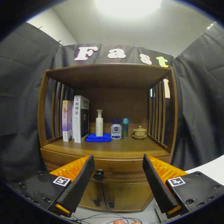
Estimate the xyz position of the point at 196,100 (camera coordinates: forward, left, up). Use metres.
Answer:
(0.813, -0.906, 0.160)

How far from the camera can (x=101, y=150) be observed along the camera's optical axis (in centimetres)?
37.3

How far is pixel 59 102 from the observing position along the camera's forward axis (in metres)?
0.485

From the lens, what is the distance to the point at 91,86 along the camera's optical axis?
63.5 centimetres

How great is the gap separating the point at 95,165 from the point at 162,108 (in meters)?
0.420

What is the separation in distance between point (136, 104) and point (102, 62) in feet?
2.264

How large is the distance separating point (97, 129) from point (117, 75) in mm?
339

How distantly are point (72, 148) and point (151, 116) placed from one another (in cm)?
49.8

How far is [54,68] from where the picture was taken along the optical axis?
0.896 m

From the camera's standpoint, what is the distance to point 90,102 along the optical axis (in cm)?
67.1

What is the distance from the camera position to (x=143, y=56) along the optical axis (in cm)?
107.1

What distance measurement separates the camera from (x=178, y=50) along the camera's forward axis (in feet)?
3.703

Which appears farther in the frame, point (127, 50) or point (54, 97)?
point (127, 50)

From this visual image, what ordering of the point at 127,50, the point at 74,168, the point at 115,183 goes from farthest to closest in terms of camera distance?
the point at 127,50 > the point at 115,183 > the point at 74,168

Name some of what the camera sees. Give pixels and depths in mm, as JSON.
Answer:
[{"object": "countertop books", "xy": [76, 120], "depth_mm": 462}, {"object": "wooden cabinet", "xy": [109, 146], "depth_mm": 434}, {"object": "blue cloth", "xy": [94, 137], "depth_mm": 500}, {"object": "lidded cup", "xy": [139, 132], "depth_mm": 542}, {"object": "drawer", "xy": [118, 172], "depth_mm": 285}, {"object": "pump bottle", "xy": [99, 123], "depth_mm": 559}]

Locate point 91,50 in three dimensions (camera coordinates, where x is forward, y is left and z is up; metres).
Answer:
(0.991, 0.264, 0.842)

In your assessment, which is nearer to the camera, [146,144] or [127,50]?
[146,144]

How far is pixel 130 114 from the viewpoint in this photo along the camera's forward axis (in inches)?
25.88
